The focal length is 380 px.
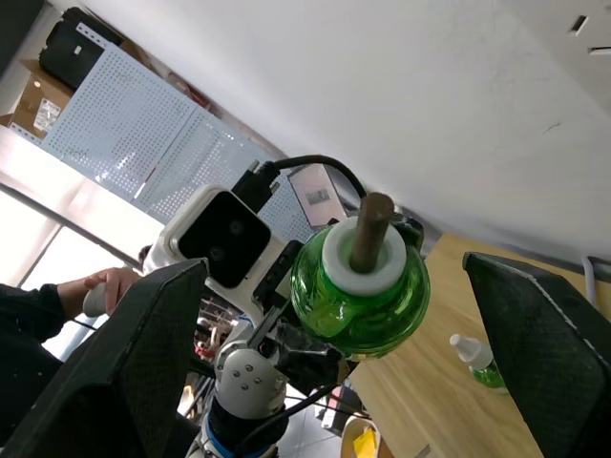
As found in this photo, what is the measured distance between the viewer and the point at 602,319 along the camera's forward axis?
0.07m

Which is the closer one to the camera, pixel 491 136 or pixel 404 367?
pixel 491 136

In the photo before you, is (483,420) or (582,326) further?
(483,420)

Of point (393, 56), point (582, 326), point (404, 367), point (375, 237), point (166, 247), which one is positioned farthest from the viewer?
point (404, 367)

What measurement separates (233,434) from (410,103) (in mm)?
319

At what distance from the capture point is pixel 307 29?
1.131ft

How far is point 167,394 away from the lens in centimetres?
7.5

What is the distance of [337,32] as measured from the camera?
31.6 centimetres

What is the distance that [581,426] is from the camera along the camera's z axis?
0.06m

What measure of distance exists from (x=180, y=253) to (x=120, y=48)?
106.6 centimetres

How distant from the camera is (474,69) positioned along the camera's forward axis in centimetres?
24.7

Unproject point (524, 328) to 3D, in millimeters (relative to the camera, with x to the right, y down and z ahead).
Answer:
(45, 21, 77)

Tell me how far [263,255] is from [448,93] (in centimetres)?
19.9

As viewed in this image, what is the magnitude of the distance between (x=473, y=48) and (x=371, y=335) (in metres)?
0.21

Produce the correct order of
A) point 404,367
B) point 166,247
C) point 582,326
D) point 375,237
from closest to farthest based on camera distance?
point 582,326 → point 375,237 → point 166,247 → point 404,367

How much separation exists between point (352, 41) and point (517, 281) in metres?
0.29

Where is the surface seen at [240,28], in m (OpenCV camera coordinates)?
(-0.079, -0.241, 0.447)

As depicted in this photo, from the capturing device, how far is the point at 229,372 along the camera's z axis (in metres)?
0.26

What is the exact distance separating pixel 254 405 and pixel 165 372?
0.21 meters

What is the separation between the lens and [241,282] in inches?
8.48

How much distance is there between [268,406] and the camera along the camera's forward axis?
0.27 meters

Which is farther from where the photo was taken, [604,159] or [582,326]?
[604,159]

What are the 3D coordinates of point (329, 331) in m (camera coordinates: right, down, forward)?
(0.007, 0.028, 0.101)
